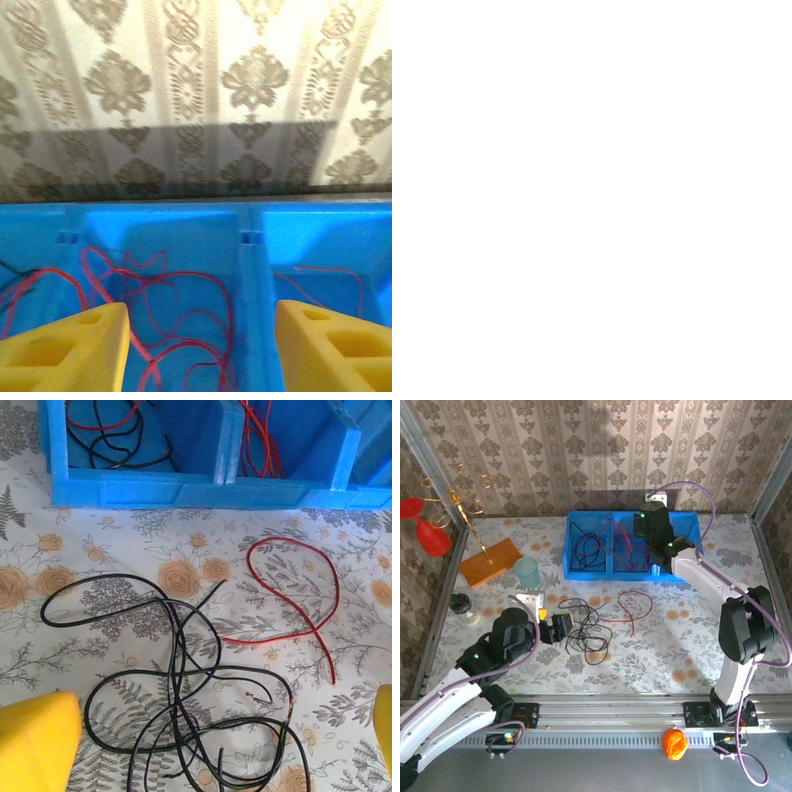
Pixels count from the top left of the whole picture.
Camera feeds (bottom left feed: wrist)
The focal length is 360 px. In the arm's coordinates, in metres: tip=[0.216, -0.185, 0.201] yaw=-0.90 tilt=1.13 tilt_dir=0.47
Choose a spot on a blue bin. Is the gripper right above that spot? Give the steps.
Blue bin: at (199, 493)
Spot straight below the gripper: (117, 784)
Offset right in the picture ≈ 0.032 m
Offset up in the picture ≈ 0.240 m
Picture right, in the arm's axes = (cos(yaw), sin(yaw)) = (cos(-0.90), sin(-0.90)) = (0.622, -0.783)
Picture up, in the arm's axes = (-sin(yaw), cos(yaw)) = (0.783, 0.622)
Move = offset right * picture right + offset up * picture up = 0.032 * (0.622, -0.783) + 0.240 * (0.783, 0.622) = (0.208, 0.124) m
Goal = tip + move = (0.216, -0.185) + (0.208, 0.124) = (0.424, -0.061) m
Length of the move = sqrt(0.208^2 + 0.124^2) = 0.242 m
Lined up (within 0.02 m)? 0.242 >= 0.02, so no
